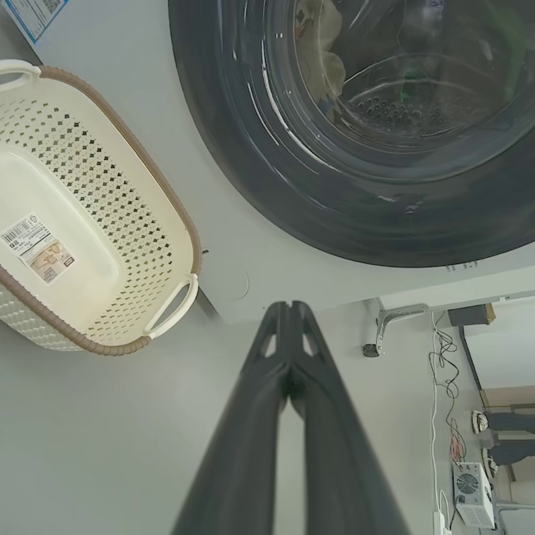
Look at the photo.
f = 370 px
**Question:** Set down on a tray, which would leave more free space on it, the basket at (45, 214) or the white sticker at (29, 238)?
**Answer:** the white sticker

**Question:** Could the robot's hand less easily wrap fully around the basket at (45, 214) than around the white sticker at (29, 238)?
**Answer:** yes

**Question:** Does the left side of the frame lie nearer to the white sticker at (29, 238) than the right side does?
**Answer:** yes

